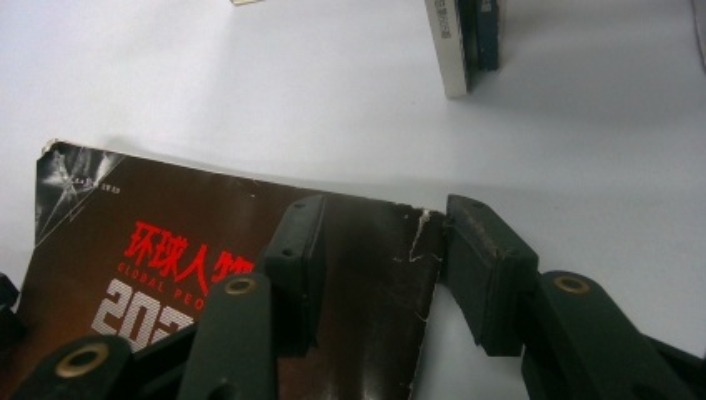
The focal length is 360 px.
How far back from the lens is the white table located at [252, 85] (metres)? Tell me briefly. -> 0.17 m or so.
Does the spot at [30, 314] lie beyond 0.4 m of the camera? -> No.
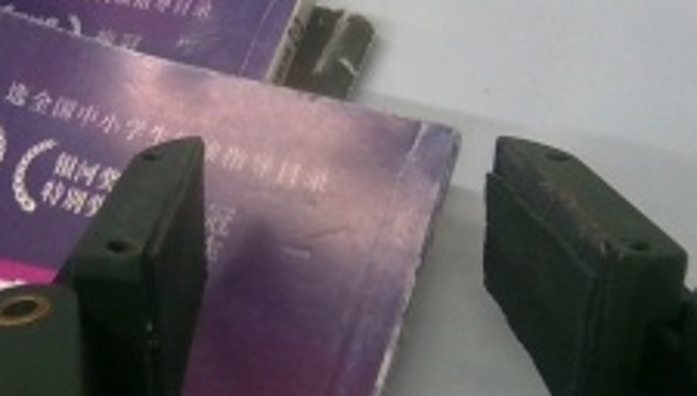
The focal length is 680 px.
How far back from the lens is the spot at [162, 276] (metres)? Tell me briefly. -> 0.07 m or so.
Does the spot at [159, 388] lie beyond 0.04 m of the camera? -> Yes.
